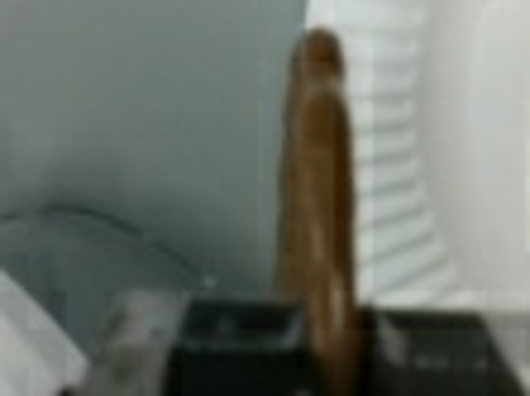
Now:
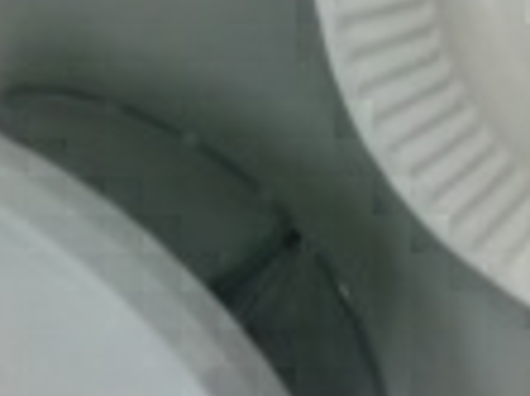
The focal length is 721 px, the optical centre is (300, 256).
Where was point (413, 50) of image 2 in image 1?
[396, 205]
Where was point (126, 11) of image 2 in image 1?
[150, 147]
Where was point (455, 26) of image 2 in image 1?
[441, 186]
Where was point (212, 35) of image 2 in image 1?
[223, 174]
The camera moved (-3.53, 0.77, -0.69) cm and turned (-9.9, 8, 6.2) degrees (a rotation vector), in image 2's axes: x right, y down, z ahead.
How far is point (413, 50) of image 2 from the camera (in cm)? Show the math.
In image 1: (396, 205)
Lens distortion: small
Corrected for the turn = (396, 205) rotated by (9.9, -8, -6.2) degrees = (283, 73)
Disparity in x = 283 − 413 = -130 px
Pixels from centre = 283 − 300 = -17 px
Depth = (focal length × move right − pixels from centre × move ahead) ÷ disparity = (721 × (-3.53) − (-17) × (-0.69)) ÷ (-130) = (-2545.13 − 11.73) ÷ (-130) = -2556.86 ÷ (-130) = 19.7 cm
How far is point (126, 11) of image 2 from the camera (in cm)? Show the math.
In image 1: (150, 147)
Lens distortion: small
Corrected for the turn = (150, 147) rotated by (9.9, -8, -6.2) degrees = (13, 32)
Disparity in x = 13 − 126 = -113 px
Pixels from centre = 13 − 300 = -287 px
Depth = (focal length × move right − pixels from centre × move ahead) ÷ disparity = (721 × (-3.53) − (-287) × (-0.69)) ÷ (-113) = (-2545.13 − 198.03) ÷ (-113) = -2743.16 ÷ (-113) = 24.3 cm
